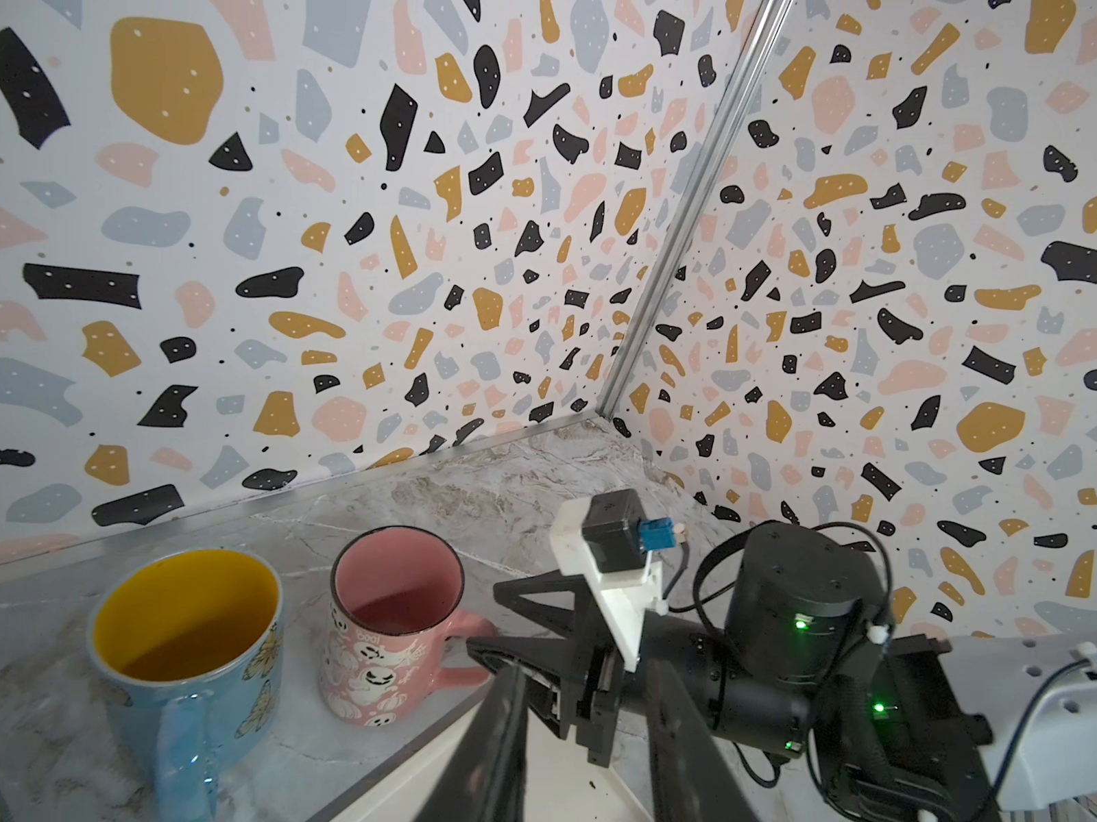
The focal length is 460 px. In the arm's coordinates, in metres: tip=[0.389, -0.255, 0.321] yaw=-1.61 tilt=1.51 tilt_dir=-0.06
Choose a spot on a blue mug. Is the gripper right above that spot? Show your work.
Blue mug: at (138, 703)
Spot straight below the gripper: below the image
Offset right in the image ≈ -0.165 m
Offset up in the image ≈ 0.084 m
Image right, in the arm's axes = (cos(yaw), sin(yaw)) = (cos(-1.61), sin(-1.61)) = (-0.039, -0.999)
Image up, in the arm's axes = (-sin(yaw), cos(yaw)) = (0.999, -0.039)
Move = offset right × image right + offset up × image up = -0.165 × (-0.039, -0.999) + 0.084 × (0.999, -0.039) = (0.090, 0.162) m
New position = tip + move = (0.389, -0.255) + (0.090, 0.162) = (0.479, -0.093) m
Distance to move = √(0.090² + 0.162²) = 0.185 m
Lined up (within 0.02 m)? 0.185 ≥ 0.02, so no
